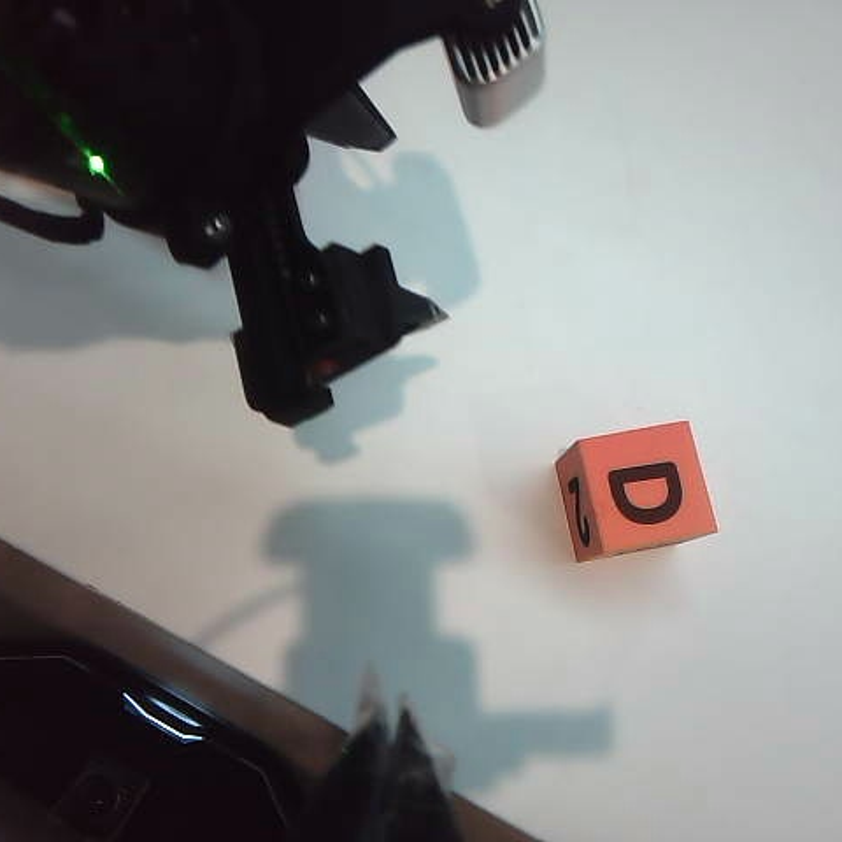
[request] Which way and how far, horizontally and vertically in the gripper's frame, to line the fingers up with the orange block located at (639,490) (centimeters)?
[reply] right by 8.0 / down by 12.4
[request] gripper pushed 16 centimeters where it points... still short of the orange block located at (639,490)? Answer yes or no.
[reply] yes
